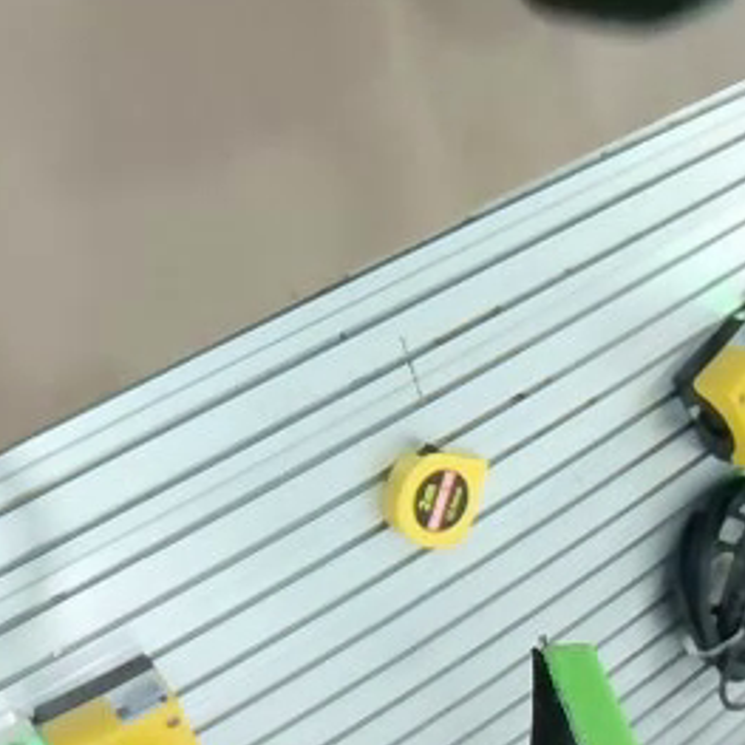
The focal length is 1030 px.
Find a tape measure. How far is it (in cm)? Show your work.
Pixel: (434, 488)
Opposite edges: (422, 545), (443, 451)
Size in pixels = sqrt((443 - 422)^2 + (545 - 451)^2) = 96 px
True size: about 5.8 cm
Depth = focal length * true size / size in pixels = 1030 * 5.8 / 96 = 62.2 cm
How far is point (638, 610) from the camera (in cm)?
72.6
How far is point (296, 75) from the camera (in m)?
0.399
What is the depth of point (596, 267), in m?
0.646
